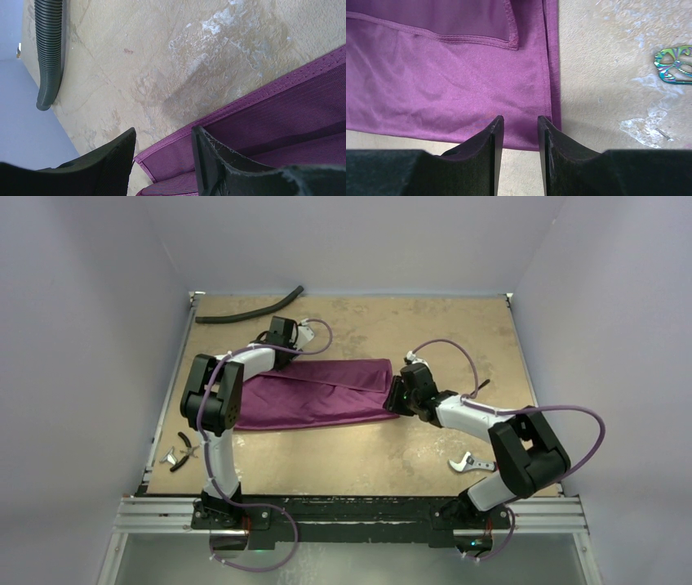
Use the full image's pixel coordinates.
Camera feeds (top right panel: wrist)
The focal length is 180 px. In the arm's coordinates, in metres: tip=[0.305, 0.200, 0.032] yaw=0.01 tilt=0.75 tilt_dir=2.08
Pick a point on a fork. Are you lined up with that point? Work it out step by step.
Fork: pixel (673, 65)
Where the gripper would land if lowered straight down: (529, 112)
Error right in the picture ~ 0.101 m
Error up in the picture ~ 0.046 m
Picture right, in the arm's axes = (cos(yaw), sin(yaw)) = (cos(0.01), sin(0.01)) = (1.000, 0.010)
Picture up, in the arm's axes = (-sin(yaw), cos(yaw)) = (-0.010, 1.000)
Move = error right * picture right + error up * picture up = 0.101 * (1.000, 0.010) + 0.046 * (-0.010, 1.000) = (0.101, 0.047) m
New position = tip + move = (0.305, 0.200) + (0.101, 0.047) = (0.406, 0.247) m
Distance to move = sqrt(0.101**2 + 0.047**2) = 0.111 m
Lined up (within 0.02 m)? 0.111 >= 0.02, so no
